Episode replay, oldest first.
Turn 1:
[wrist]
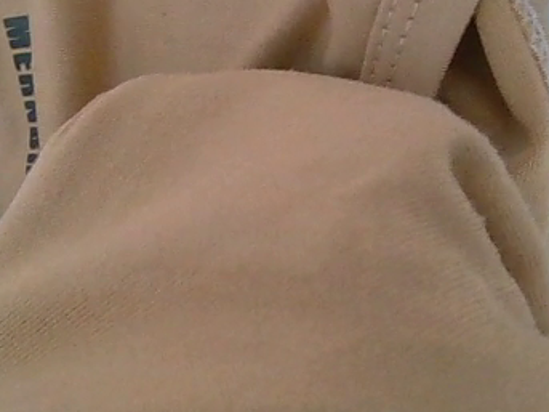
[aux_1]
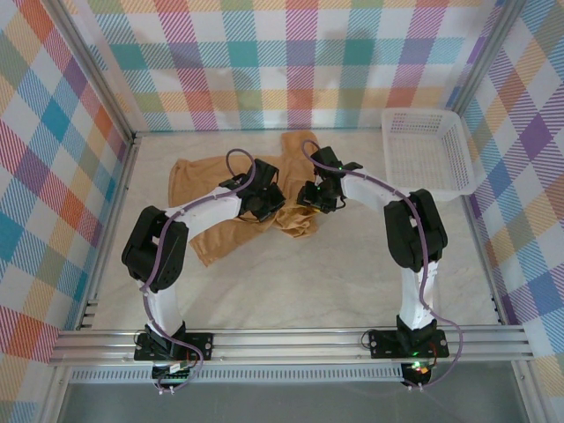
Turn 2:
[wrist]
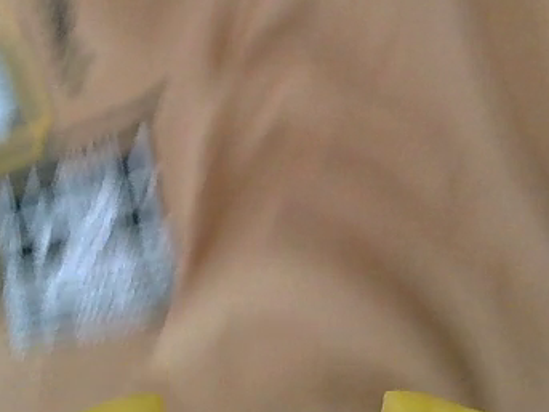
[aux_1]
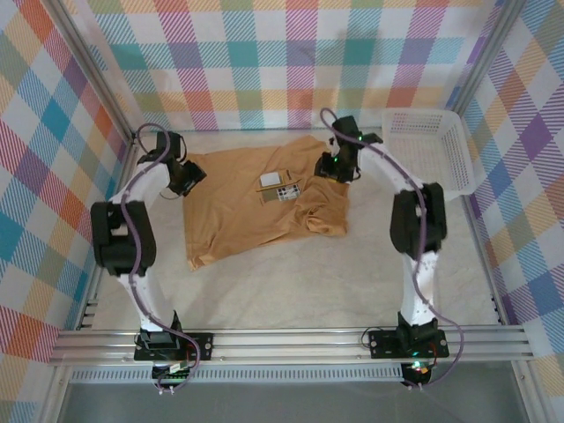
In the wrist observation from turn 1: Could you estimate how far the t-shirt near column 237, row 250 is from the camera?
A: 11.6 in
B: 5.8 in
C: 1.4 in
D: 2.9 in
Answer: D
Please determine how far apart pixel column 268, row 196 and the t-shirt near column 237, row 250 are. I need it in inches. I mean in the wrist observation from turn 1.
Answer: 0.3 in
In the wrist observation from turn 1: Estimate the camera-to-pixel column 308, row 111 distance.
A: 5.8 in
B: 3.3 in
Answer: B
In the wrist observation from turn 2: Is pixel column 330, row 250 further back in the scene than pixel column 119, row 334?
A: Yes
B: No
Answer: B
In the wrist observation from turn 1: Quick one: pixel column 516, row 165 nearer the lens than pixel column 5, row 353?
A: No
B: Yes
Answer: A
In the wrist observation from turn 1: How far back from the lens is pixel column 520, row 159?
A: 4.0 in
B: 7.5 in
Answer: A
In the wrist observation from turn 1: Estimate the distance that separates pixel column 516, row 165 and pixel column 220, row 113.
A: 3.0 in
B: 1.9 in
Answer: B
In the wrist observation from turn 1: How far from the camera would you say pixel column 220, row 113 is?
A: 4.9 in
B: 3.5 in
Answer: B
